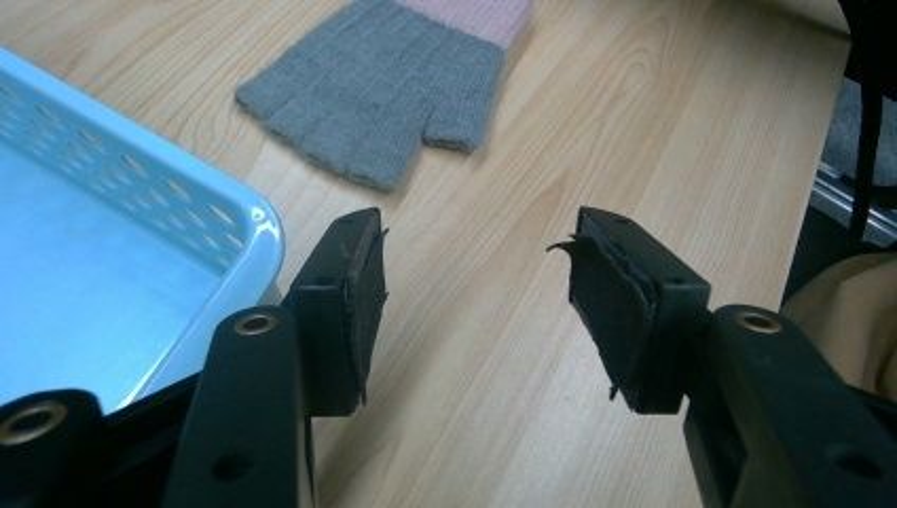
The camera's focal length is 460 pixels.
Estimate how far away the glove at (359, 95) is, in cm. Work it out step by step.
Real size ≈ 12.7 cm
Edges: (238, 95), (493, 95)
Size in pixels = 493 - 238 = 255 px
Distance from the camera = focal length * real size / size in pixels = 460 * 12.7 / 255 = 22.9 cm
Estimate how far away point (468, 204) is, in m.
0.22
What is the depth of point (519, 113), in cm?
24.7
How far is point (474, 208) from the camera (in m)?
0.22
